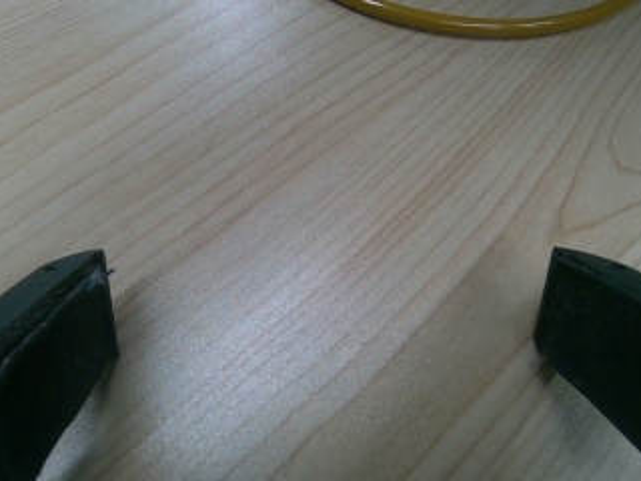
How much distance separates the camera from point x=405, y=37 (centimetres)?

14.3

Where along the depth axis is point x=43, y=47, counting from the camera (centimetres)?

13.1

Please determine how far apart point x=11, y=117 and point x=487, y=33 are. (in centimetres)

14.8

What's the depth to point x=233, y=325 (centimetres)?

9.9

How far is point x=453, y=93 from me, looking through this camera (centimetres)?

13.4

